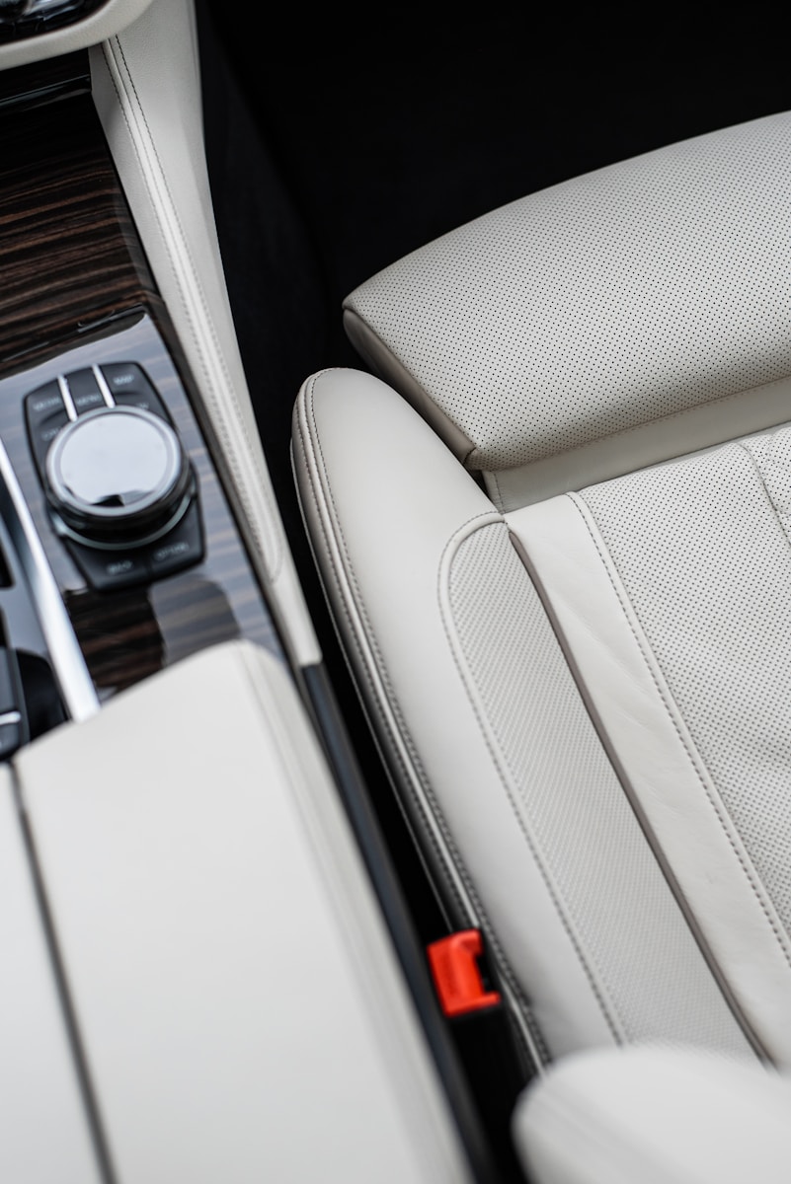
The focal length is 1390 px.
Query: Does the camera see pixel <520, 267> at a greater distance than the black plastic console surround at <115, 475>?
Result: yes
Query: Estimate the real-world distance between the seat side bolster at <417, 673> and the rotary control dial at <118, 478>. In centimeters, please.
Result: 14.5
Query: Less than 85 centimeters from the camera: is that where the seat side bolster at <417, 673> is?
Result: yes
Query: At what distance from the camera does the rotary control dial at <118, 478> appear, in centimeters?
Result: 51.0
